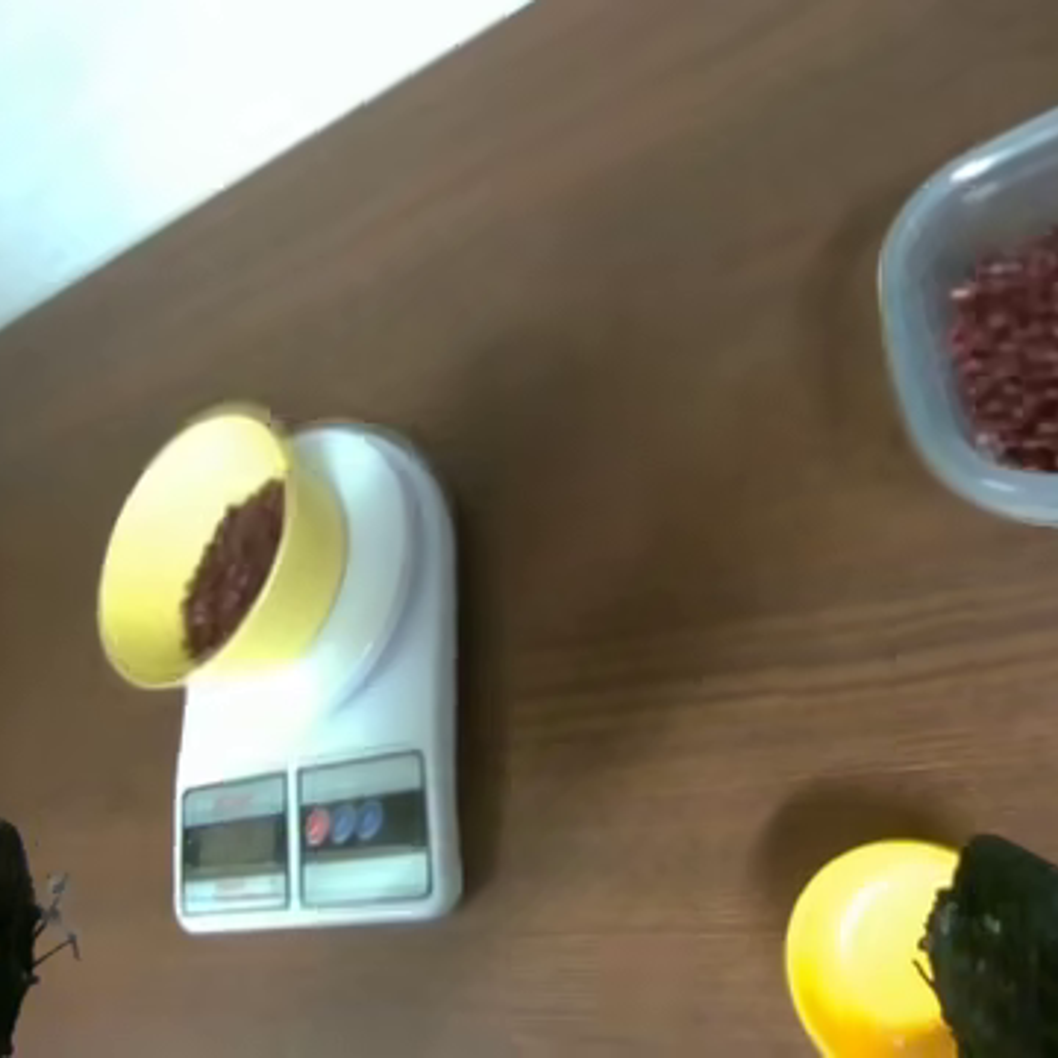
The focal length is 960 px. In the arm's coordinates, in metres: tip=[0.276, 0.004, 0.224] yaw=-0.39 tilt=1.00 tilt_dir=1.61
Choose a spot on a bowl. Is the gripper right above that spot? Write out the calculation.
Bowl: at (216, 465)
Spot straight below the gripper: (945, 946)
Offset right in the image ≈ -0.265 m
Offset up in the image ≈ 0.203 m
Image right, in the arm's axes = (cos(yaw), sin(yaw)) = (cos(-0.39), sin(-0.39)) = (0.925, -0.380)
Image up, in the arm's axes = (-sin(yaw), cos(yaw)) = (0.380, 0.925)
Move = offset right × image right + offset up × image up = -0.265 × (0.925, -0.380) + 0.203 × (0.380, 0.925) = (-0.168, 0.288) m
Target = tip + move = (0.276, 0.004) + (-0.168, 0.288) = (0.108, 0.292) m
Distance to move = √((-0.168)² + 0.288²) = 0.333 m
Lined up (within 0.02 m)? 0.333 ≥ 0.02, so no
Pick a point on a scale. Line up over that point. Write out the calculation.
Scale: at (312, 806)
Spot straight below the gripper: (945, 946)
Offset right in the image ≈ -0.233 m
Offset up in the image ≈ 0.054 m
Image right, in the arm's axes = (cos(yaw), sin(yaw)) = (cos(-0.39), sin(-0.39)) = (0.925, -0.380)
Image up, in the arm's axes = (-sin(yaw), cos(yaw)) = (0.380, 0.925)
Move = offset right × image right + offset up × image up = -0.233 × (0.925, -0.380) + 0.054 × (0.380, 0.925) = (-0.195, 0.138) m
Target = tip + move = (0.276, 0.004) + (-0.195, 0.138) = (0.081, 0.142) m
Distance to move = √((-0.195)² + 0.138²) = 0.239 m
Lined up before the move (within 0.02 m)? 0.239 ≥ 0.02, so no
